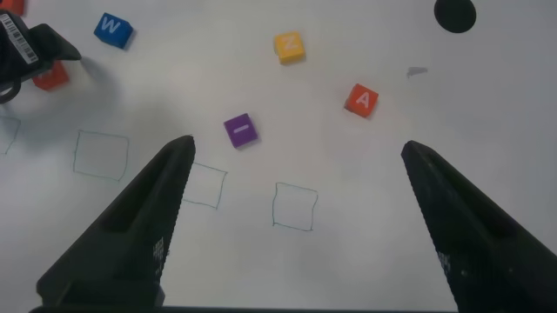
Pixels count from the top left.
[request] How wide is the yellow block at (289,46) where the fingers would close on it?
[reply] about 1.4 in
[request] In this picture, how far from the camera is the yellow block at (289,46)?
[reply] about 13.3 in
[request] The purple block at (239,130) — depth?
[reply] about 12.6 in
